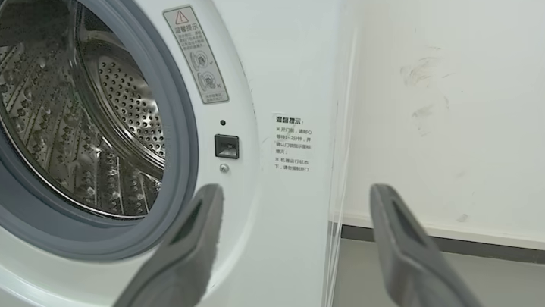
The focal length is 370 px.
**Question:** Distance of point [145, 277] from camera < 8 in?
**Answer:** Yes

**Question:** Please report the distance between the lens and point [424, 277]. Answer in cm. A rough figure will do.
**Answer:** 8 cm

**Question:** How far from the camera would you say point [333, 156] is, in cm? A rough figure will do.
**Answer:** 31 cm

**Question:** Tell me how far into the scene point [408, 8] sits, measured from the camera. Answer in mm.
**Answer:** 810 mm

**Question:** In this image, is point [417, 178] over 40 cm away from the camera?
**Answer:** Yes

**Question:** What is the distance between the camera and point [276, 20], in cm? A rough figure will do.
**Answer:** 28 cm

